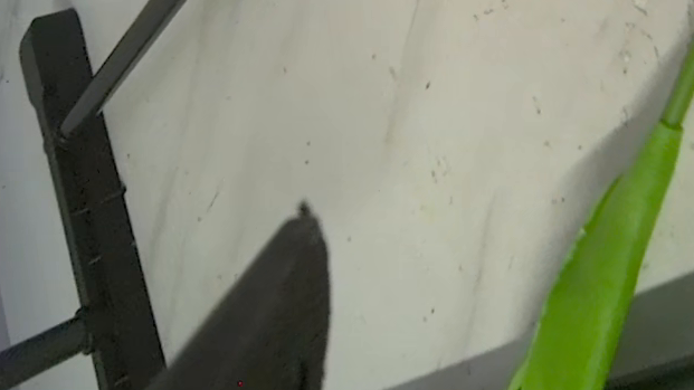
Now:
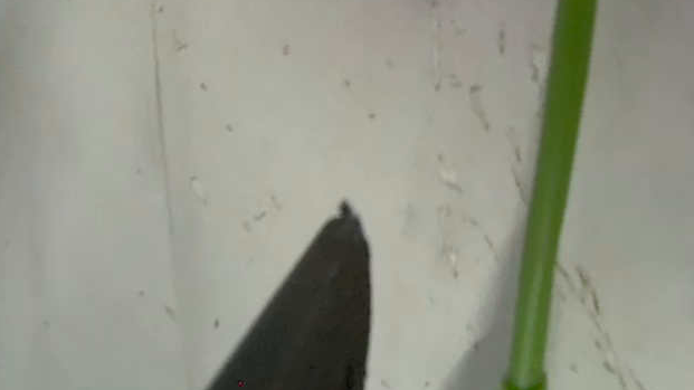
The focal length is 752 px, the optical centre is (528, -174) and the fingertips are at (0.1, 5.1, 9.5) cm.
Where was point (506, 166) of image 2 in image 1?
[684, 1]
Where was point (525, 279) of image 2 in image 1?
[678, 77]
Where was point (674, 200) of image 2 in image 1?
out of view
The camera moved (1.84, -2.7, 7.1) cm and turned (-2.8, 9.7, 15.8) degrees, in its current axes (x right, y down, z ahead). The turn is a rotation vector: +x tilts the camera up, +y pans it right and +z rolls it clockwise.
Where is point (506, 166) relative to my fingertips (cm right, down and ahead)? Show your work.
In image 1: (684, 1)
Lens distortion: small
Without the rotation = (684, 1) rotated by (2.8, -9.7, -15.8) degrees = (590, -71)
Shift in y = -71 - 166 = -237 px
Pixels from centre = -71 - (-174) = 103 px
Depth = (focal length × move down - pixels from centre × move ahead) / shift = (752 × (-2.7) - 103 × 7.1) / (-237) = (-2030.4 - 731.3) / (-237) = -2761.7 / (-237) = 11.7 cm
Right of the camera ≈ -0.3 cm
Down from the camera ≈ 4.9 cm
Offset = (right, down, depth) - fingertips = (-0.3, 4.9, 11.7) - (0.1, 5.1, 9.5) = (-0.4, -0.2, 2.2) cm
Is that point where the fingertips would close? no
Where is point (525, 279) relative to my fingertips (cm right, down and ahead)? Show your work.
In image 1: (678, 77)
Lens distortion: small
Without the rotation = (678, 77) rotated by (2.8, -9.7, -15.8) degrees = (604, 0)
Shift in y = 0 - 279 = -279 px
Pixels from centre = 0 - (-174) = 174 px
Depth = (focal length × move down - pixels from centre × move ahead) / shift = (752 × (-2.7) - 174 × 7.1) / (-279) = (-2030.4 - 1235.4) / (-279) = -3265.8 / (-279) = 11.7 cm
Right of the camera ≈ 0.0 cm
Down from the camera ≈ 6.6 cm
Offset = (right, down, depth) - fingertips = (0.0, 6.6, 11.7) - (0.1, 5.1, 9.5) = (-0.1, 1.5, 2.2) cm
Is that point where the fingertips would close? no
